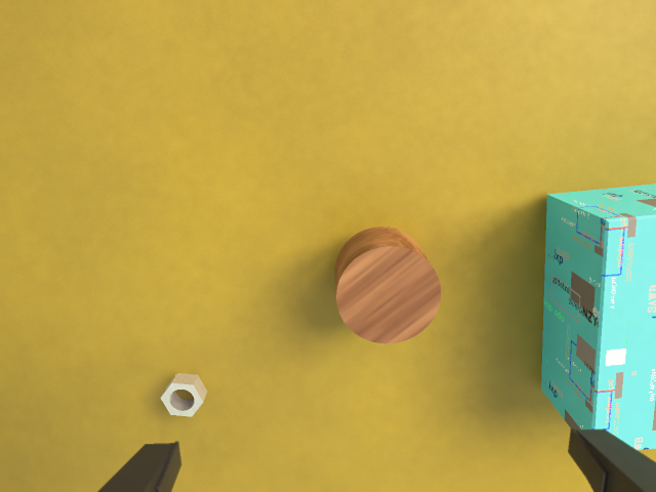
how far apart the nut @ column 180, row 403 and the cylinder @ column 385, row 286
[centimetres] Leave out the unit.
11.1

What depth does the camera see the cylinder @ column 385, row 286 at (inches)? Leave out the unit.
7.1

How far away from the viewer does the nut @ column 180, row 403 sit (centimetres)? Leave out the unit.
22.2

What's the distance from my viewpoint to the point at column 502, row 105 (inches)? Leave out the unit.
7.5

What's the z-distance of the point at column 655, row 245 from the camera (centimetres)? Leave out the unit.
16.1

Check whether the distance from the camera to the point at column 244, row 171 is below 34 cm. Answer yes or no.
yes

